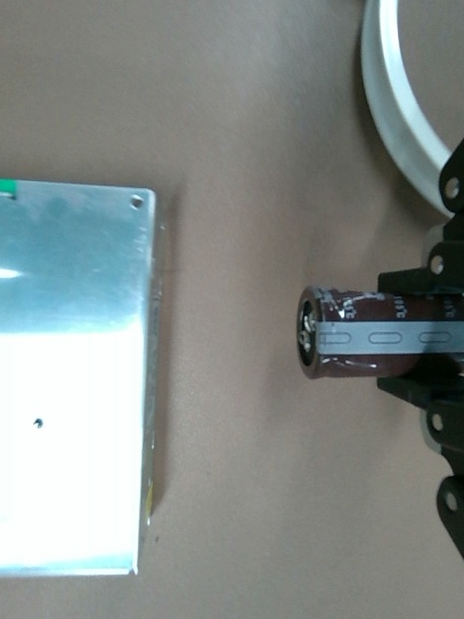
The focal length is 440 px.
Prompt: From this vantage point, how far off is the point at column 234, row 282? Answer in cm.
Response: 18.8 cm

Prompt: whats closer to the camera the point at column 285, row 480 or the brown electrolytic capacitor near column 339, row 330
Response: the brown electrolytic capacitor near column 339, row 330

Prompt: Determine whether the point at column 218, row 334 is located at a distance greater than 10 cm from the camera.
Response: yes

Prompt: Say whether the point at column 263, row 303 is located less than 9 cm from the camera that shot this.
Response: no

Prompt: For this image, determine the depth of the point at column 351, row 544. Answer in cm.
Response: 19.5 cm

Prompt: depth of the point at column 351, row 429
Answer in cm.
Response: 19.3 cm

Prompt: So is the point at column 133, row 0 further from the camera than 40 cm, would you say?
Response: no

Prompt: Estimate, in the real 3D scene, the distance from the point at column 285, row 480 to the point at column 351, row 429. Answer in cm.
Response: 3.7 cm

